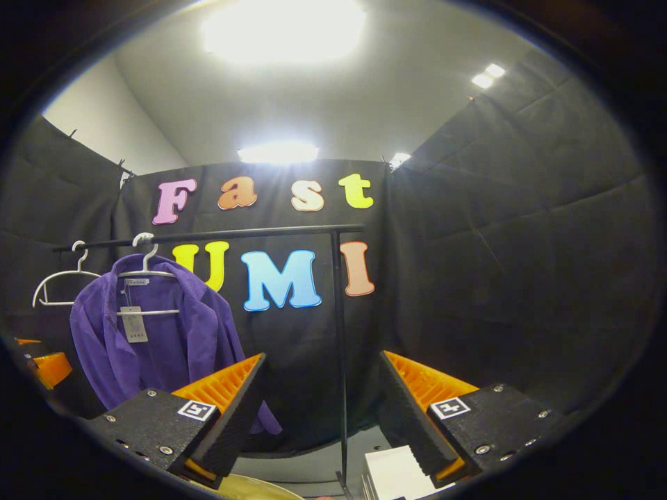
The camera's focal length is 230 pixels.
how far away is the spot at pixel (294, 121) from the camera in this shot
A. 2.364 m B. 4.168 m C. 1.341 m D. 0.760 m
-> A. 2.364 m
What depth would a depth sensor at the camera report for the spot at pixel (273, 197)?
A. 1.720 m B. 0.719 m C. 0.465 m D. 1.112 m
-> D. 1.112 m
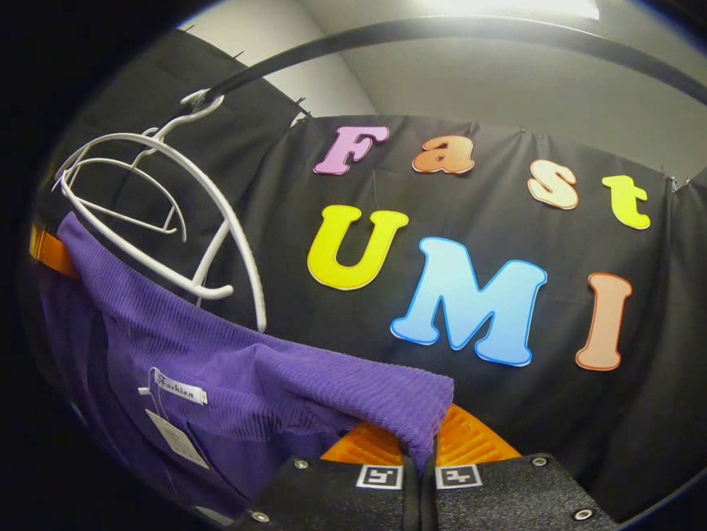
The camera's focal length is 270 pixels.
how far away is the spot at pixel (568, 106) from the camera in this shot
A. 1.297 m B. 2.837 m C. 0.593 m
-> A. 1.297 m
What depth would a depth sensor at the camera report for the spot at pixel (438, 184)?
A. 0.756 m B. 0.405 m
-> A. 0.756 m
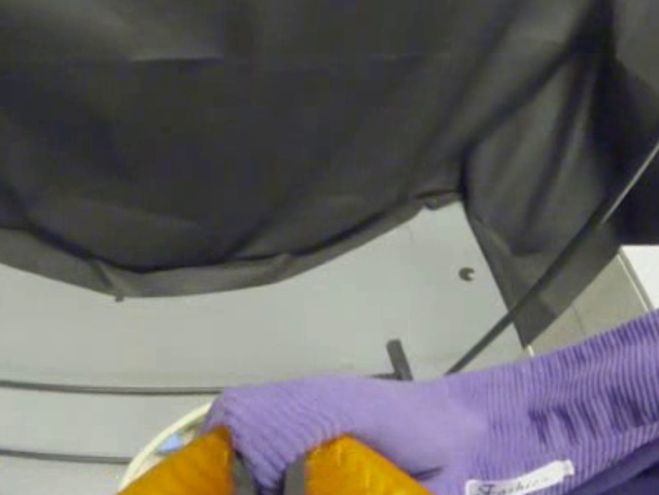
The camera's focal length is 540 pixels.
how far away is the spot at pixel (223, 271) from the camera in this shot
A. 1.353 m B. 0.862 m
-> A. 1.353 m
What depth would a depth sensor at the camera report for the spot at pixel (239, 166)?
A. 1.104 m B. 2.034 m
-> A. 1.104 m
